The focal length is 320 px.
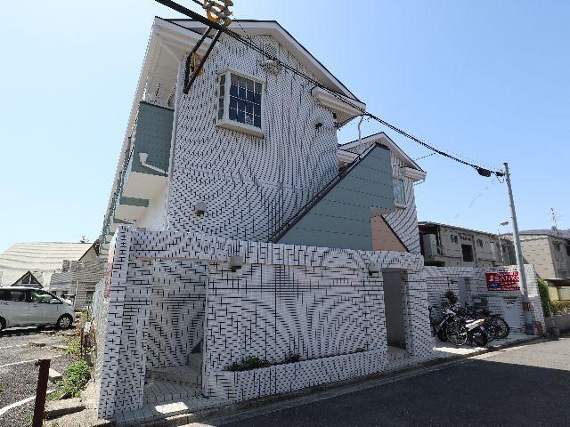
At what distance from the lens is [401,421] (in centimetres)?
529

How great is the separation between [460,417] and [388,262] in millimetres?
4655

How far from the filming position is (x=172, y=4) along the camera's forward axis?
552 cm

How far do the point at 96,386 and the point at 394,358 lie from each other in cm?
781

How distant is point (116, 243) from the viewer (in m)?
5.86

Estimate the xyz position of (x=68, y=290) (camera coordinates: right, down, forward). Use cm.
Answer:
(-1959, 696, 2883)

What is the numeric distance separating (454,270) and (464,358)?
20.8 ft

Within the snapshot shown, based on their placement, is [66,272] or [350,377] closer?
[350,377]

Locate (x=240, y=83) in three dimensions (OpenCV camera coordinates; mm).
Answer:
(-1525, -4513, 11039)

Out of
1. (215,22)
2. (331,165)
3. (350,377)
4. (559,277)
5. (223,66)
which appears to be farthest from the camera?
(559,277)

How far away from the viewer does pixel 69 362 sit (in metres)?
9.48

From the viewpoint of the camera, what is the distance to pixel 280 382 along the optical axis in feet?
21.9

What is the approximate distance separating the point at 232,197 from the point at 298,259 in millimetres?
3466

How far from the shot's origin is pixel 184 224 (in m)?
9.05

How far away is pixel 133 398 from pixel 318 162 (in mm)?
9779

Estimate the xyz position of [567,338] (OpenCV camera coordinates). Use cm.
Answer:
(1191, 527, 1345)

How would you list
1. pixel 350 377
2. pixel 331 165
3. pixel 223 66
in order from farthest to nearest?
pixel 331 165 → pixel 223 66 → pixel 350 377

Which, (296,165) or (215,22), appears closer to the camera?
(215,22)

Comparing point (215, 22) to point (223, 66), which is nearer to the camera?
point (215, 22)

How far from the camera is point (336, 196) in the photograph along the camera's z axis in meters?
10.0

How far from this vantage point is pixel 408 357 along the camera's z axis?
959cm

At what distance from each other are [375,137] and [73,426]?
1897 centimetres

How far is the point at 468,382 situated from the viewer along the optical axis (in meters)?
7.49
